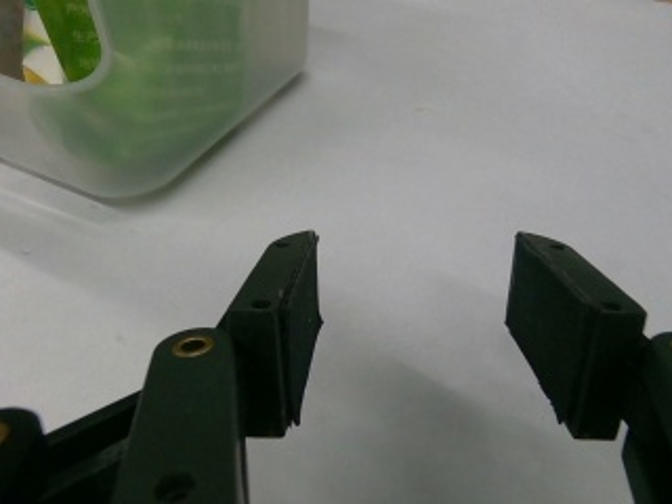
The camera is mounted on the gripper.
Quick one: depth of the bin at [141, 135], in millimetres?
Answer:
Roughly 154 millimetres.
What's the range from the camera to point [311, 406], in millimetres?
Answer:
About 119 millimetres from the camera.
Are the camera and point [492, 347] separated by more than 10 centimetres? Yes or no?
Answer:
yes
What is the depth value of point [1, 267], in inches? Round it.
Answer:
Roughly 6 inches from the viewpoint.
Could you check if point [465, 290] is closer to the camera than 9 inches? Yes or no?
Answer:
yes
